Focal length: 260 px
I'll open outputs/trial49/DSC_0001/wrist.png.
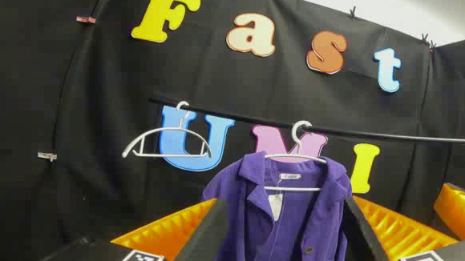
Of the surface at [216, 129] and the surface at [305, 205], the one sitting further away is the surface at [216, 129].
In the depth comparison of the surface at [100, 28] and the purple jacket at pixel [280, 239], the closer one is the purple jacket at pixel [280, 239].
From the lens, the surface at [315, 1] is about 118 centimetres away.
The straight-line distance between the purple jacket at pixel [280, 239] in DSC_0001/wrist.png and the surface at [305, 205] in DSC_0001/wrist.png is 14 centimetres.
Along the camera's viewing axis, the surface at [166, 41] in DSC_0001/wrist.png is 114 centimetres out.
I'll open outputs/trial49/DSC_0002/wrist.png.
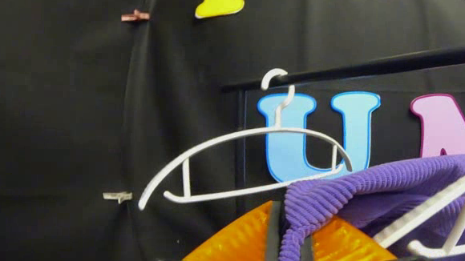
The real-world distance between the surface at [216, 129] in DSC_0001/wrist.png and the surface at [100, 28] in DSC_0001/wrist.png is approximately 84 centimetres.
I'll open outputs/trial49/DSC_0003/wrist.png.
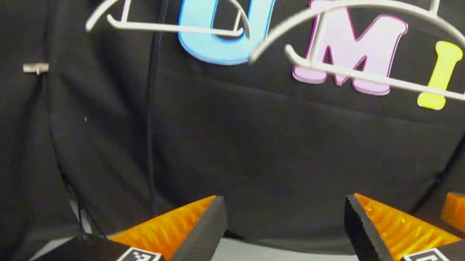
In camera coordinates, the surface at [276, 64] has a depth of 74 centimetres.
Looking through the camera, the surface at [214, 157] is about 92 centimetres away.
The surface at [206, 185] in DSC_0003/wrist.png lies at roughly 99 centimetres from the camera.
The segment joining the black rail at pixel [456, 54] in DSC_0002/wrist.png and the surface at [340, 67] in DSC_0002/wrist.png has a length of 14 centimetres.
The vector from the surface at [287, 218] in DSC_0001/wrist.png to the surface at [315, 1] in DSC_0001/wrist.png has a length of 123 centimetres.
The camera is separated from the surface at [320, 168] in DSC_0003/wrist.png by 88 centimetres.
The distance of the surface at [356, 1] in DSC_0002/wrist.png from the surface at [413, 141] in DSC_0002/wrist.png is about 48 centimetres.
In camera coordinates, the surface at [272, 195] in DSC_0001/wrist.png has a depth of 64 centimetres.
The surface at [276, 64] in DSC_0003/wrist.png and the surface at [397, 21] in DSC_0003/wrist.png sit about 44 centimetres from each other.
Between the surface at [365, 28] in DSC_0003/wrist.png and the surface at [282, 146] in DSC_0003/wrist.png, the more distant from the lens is the surface at [282, 146] in DSC_0003/wrist.png.
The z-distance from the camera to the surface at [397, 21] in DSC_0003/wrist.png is 63 centimetres.
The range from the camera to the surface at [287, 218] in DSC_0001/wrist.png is 66 centimetres.
